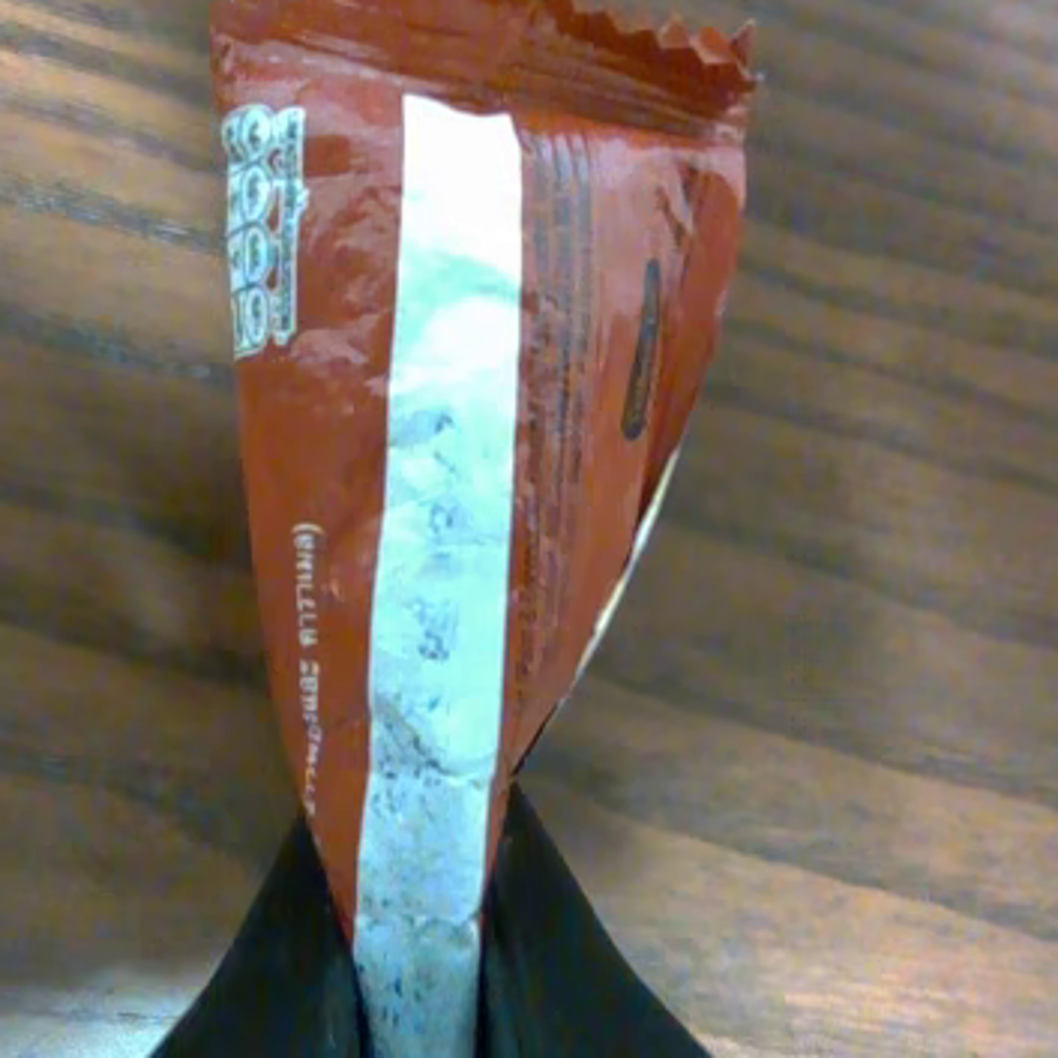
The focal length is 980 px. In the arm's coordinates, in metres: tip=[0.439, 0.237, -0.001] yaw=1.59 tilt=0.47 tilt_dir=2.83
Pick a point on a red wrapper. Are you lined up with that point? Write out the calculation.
Red wrapper: at (484, 142)
Spot straight below the gripper: (391, 871)
Gap right in the picture ~ 0.002 m
Gap up in the picture ~ 0.062 m
Picture right, in the arm's axes = (cos(yaw), sin(yaw)) = (cos(1.59), sin(1.59)) = (-0.019, 1.000)
Picture up, in the arm's axes = (-sin(yaw), cos(yaw)) = (-1.000, -0.019)
Move = gap right * picture right + gap up * picture up = 0.002 * (-0.019, 1.000) + 0.062 * (-1.000, -0.019) = (-0.062, 0.001) m
Target = tip + move = (0.439, 0.237) + (-0.062, 0.001) = (0.377, 0.238) m
Distance to move = sqrt((-0.062)**2 + 0.001**2) = 0.062 m
Lined up (within 0.02 m)? 0.062 >= 0.02, so no
